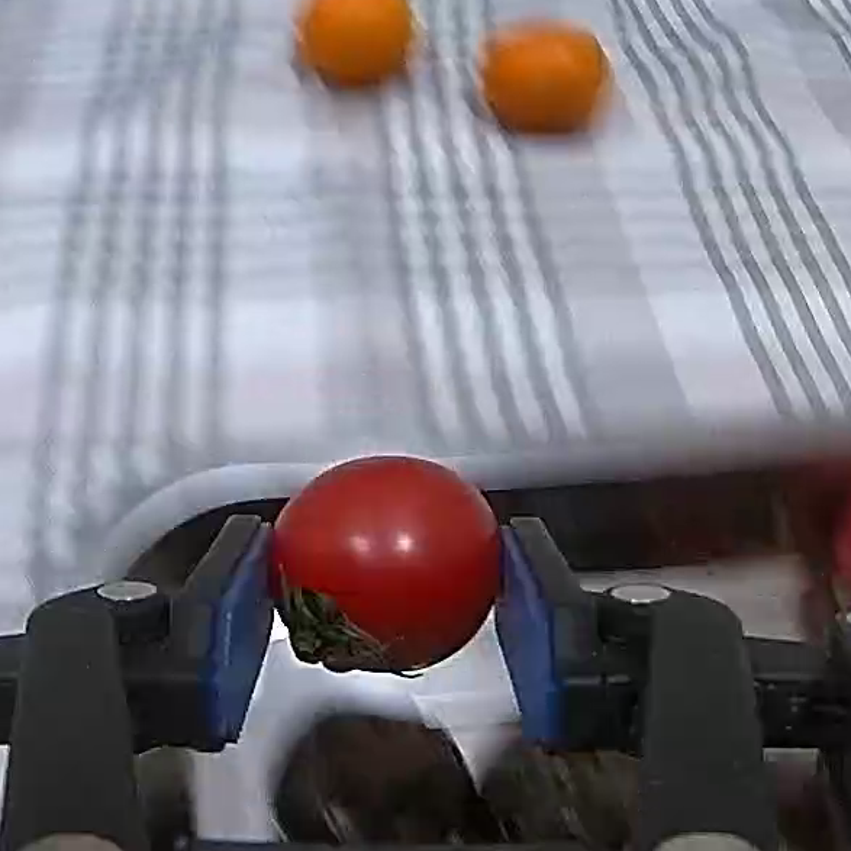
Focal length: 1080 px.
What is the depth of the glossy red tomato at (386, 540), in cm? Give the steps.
Actual span: about 2.9 cm
Edges: (386, 455), (386, 671)
Span in the image = 671 - 455 = 216 px
Depth = focal length * actual span / span in the image = 1080 * 2.9 / 216 = 14.5 cm
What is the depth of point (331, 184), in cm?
34.4
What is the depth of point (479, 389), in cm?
29.3
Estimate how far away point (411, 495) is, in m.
0.138
